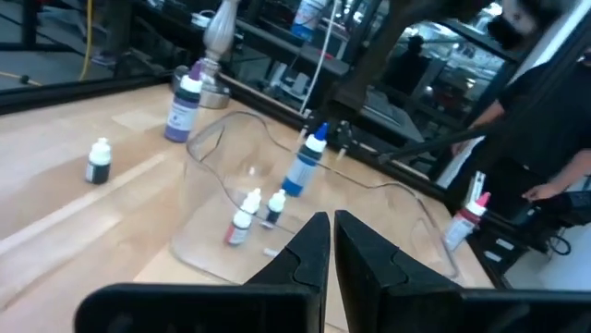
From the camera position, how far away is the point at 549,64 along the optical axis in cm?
62.0

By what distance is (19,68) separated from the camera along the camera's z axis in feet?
7.305

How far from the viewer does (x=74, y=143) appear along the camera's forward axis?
0.349 m

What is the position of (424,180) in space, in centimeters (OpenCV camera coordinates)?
(33.7, 2.9, 79.7)

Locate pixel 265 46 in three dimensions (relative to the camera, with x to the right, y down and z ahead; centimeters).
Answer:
(-11.7, -43.7, 105.9)

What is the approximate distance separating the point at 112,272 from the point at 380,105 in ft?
3.878

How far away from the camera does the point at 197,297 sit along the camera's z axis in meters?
0.034

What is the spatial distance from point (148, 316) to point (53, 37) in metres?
3.846

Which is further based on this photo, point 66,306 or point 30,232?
point 30,232

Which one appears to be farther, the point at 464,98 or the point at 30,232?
the point at 464,98

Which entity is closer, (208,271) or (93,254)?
(93,254)

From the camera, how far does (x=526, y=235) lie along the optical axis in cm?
77.0

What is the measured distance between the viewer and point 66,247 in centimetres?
24.0

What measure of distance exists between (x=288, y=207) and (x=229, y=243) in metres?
0.132

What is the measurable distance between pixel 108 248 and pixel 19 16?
394.6 centimetres

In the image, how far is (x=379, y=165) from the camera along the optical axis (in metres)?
0.768

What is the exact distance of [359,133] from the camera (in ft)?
3.161
